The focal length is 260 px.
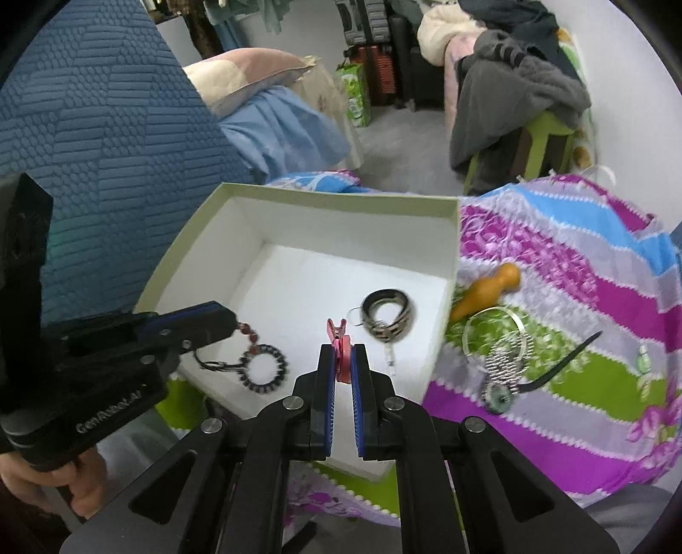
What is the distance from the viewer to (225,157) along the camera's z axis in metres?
0.317

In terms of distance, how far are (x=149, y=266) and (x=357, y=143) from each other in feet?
2.586

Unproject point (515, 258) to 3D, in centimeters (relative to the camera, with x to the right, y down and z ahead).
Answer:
(18.8, -2.7, 23.4)

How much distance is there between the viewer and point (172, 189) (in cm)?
25.8

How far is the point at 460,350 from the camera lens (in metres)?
0.211

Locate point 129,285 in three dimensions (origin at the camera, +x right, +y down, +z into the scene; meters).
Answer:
(-0.236, 0.002, 0.226)

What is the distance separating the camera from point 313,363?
24.3cm

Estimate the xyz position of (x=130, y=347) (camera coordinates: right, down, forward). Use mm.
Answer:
(-90, 27, 84)

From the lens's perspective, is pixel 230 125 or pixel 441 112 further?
pixel 441 112

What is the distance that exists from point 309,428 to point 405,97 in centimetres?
167.8

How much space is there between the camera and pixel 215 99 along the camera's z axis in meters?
0.292

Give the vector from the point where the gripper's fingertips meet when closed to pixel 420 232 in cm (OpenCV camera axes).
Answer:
(6.5, -7.8, 7.2)

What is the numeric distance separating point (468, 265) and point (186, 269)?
11.53 inches

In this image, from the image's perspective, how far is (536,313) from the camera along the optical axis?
0.209 m

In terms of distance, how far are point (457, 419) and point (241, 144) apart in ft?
1.443

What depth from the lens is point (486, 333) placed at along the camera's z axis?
0.691ft

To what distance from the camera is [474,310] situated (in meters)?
0.218

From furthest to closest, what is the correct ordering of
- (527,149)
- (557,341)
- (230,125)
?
(527,149)
(230,125)
(557,341)

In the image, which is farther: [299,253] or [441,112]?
[441,112]

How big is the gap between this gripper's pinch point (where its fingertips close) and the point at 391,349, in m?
0.115

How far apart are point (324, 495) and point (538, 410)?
20.6cm

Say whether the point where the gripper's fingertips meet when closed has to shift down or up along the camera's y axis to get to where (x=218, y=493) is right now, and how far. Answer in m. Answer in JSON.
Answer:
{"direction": "down", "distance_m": 0.019}

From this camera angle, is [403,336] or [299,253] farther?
[299,253]

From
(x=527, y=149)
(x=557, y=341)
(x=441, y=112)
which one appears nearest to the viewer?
(x=557, y=341)

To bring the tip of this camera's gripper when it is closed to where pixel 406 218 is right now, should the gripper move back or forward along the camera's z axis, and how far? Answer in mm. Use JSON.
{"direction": "forward", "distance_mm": 62}

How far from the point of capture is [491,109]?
47.3 centimetres

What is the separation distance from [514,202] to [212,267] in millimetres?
358
